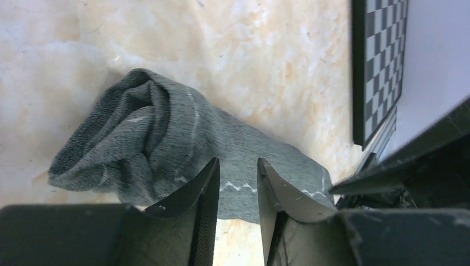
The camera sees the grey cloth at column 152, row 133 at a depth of 0.114 m.
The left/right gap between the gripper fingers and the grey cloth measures 0.041 m left.
